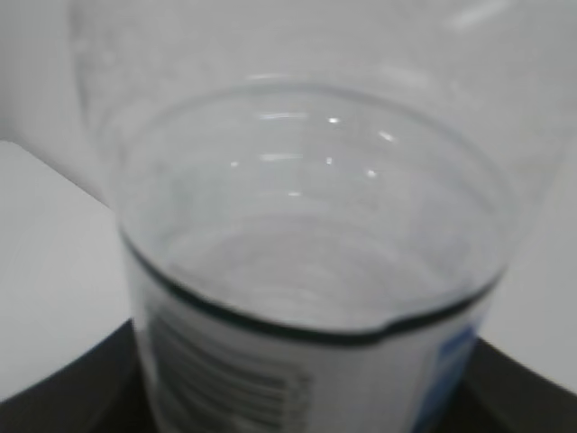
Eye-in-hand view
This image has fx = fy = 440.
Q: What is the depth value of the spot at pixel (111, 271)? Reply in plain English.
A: Seen from the camera, the spot at pixel (111, 271) lies at a depth of 20.6 inches.
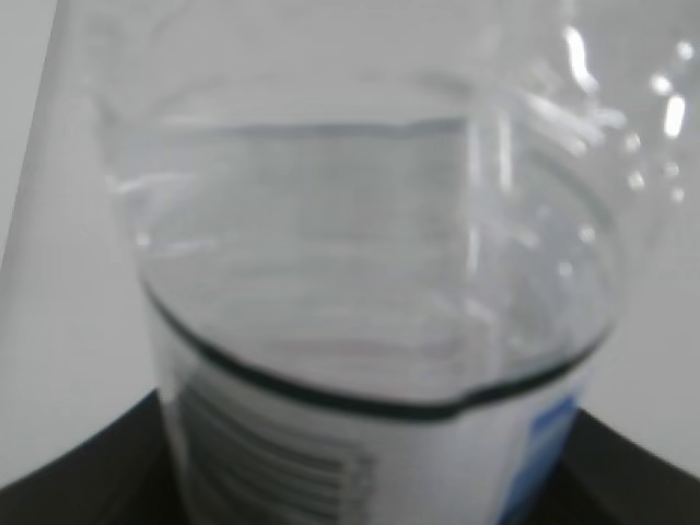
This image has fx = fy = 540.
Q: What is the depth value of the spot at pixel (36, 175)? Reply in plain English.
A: Seen from the camera, the spot at pixel (36, 175) lies at a depth of 13.5 inches.
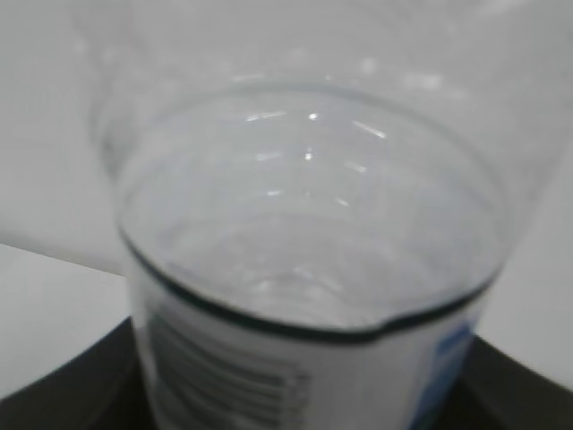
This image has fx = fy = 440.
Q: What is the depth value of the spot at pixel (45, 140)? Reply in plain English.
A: Seen from the camera, the spot at pixel (45, 140) lies at a depth of 16.5 inches.
